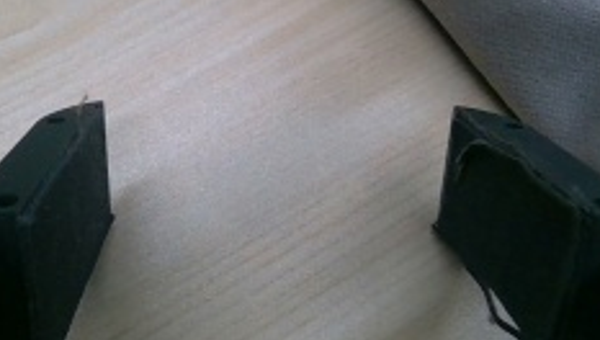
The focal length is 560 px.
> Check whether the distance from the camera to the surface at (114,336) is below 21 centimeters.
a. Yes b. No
a
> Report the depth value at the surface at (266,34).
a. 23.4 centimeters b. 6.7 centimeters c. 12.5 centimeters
c
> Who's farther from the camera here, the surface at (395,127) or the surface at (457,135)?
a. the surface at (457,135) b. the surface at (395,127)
b
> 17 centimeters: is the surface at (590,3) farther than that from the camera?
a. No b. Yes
a
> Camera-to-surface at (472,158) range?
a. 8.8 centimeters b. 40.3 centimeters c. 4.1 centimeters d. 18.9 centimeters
a
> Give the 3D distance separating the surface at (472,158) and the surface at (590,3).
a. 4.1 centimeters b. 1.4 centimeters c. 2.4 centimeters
a
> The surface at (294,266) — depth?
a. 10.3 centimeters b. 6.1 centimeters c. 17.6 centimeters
a
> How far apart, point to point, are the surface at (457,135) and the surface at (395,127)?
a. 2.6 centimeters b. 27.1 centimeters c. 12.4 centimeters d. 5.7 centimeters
a
